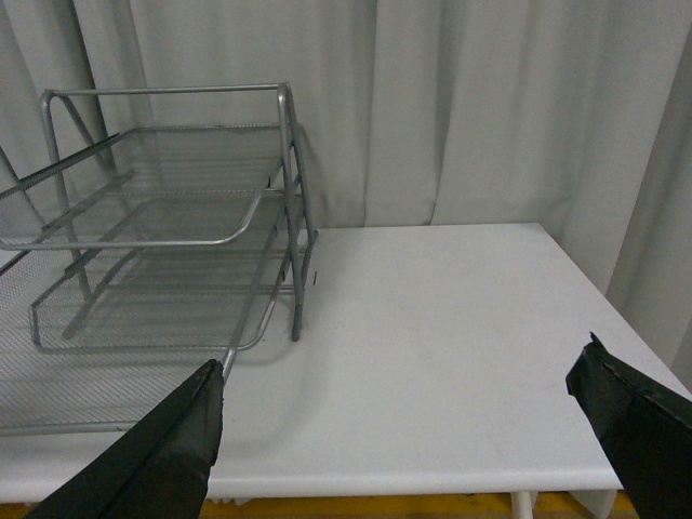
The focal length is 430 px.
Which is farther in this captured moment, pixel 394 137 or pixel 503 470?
pixel 394 137

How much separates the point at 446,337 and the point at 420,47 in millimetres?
383

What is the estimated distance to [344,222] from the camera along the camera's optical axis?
2.388 feet

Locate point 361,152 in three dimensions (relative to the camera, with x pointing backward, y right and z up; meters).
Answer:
(-0.660, 0.023, 0.171)

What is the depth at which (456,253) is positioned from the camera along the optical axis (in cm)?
65.7

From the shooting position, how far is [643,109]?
0.567m

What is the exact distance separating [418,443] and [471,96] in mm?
467

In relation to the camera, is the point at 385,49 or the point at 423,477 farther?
the point at 385,49

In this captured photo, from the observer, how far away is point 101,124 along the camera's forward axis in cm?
62.2

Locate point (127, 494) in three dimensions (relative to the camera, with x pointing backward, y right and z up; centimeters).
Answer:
(-6.4, -3.3, -3.5)

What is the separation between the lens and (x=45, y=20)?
53.5 cm

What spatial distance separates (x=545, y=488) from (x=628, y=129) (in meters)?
0.491

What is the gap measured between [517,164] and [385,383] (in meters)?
0.426

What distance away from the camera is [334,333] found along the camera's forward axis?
504mm

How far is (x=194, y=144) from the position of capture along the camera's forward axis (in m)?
0.646

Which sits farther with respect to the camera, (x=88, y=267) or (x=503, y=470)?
(x=88, y=267)

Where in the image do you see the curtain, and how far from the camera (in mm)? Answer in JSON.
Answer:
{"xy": [487, 108], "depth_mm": 616}

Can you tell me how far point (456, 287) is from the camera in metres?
0.583
